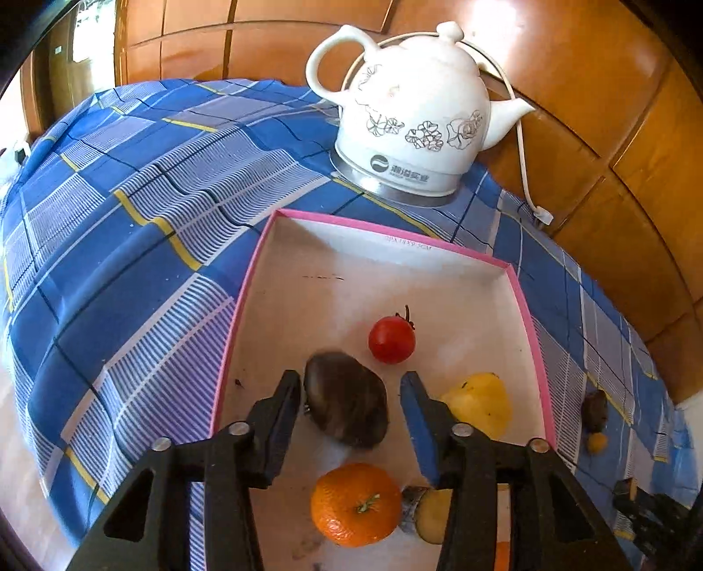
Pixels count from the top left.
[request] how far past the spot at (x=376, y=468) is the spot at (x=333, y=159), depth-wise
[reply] 16.2 cm
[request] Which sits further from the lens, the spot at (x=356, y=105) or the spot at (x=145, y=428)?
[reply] the spot at (x=356, y=105)
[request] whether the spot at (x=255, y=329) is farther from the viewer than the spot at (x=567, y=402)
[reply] nope
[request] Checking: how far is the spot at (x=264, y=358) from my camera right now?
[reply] 13.5 cm
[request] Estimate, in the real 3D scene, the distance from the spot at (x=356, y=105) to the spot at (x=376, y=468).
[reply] 26.9 cm
